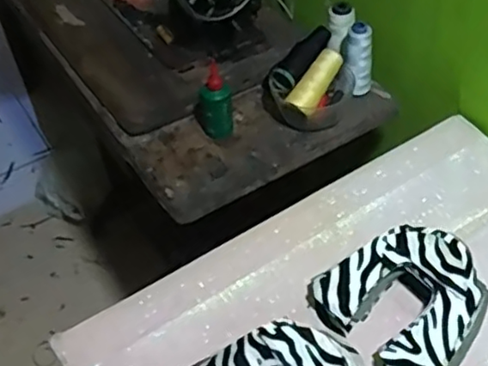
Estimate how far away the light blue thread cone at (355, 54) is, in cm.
93.5
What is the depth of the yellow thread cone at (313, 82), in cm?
91.1
